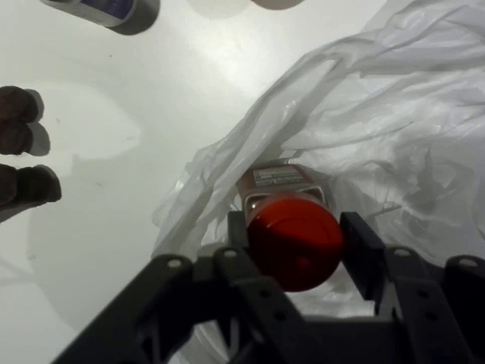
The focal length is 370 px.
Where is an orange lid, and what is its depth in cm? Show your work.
Position in the image: (293, 226)
Endpoints: (259, 203), (328, 277)
Size in pixels = √((328 - 259)² + (277 - 203)²) = 101 px
Physical size ≈ 4.3 cm
Depth = focal length × physical size / size in pixels = 370 × 4.3 / 101 = 15.8 cm
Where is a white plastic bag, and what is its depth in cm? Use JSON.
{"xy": [405, 109], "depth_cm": 24.5}
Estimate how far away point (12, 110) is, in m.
0.29
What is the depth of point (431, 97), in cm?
24.0
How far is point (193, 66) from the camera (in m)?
0.27
